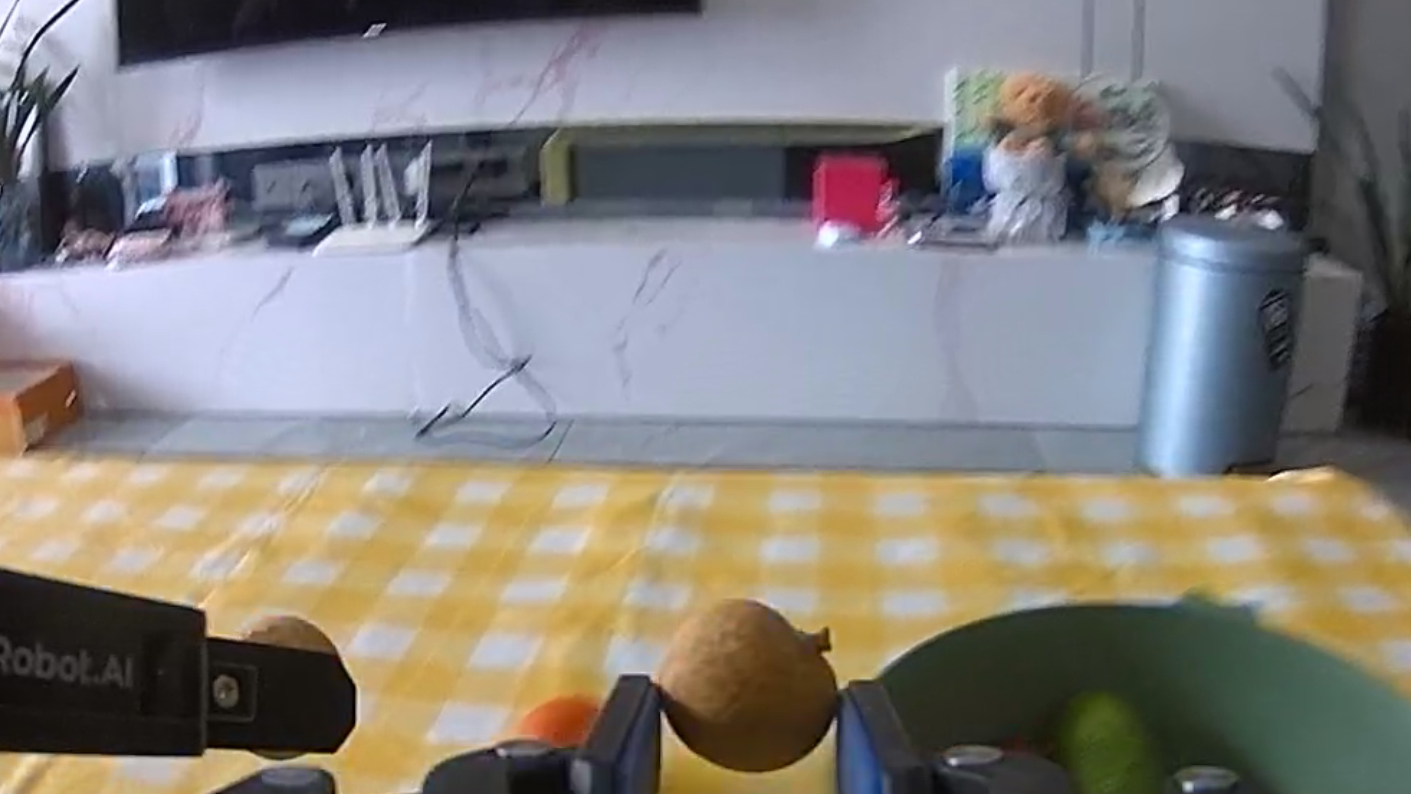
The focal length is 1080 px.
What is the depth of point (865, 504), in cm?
63.0
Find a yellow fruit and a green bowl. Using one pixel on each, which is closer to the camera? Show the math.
Yellow fruit: at (748, 685), depth: about 13.6 cm
Green bowl: at (1227, 691), depth: about 35.2 cm
Comparison: 13.6 < 35.2
Closer: yellow fruit
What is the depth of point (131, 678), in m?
0.11
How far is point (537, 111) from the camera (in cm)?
197.1
